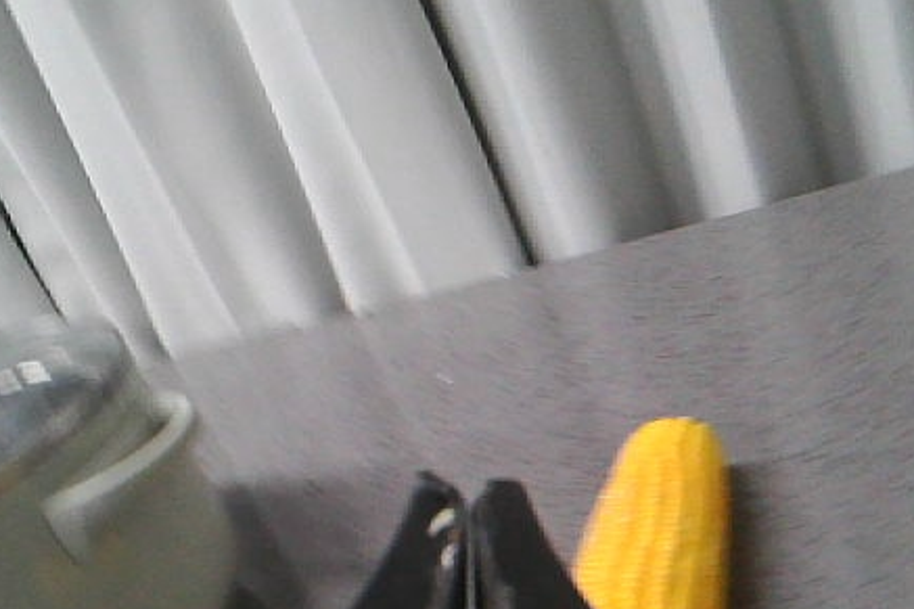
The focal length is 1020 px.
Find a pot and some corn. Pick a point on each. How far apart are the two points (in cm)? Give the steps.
Pot: at (9, 553), depth ≈ 34.7 cm
Corn: at (651, 564), depth ≈ 33.3 cm
Gap in the image plane ≈ 21.4 cm
Depth gap = 34.7 - 33.3 = 1.4 cm
Distance = √(gap in the image plane² + depth gap²) = √(21.4² + 1.4²) = 21.4 cm
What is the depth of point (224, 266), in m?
0.81
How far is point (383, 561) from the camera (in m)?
0.09
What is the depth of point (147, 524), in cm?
39.5
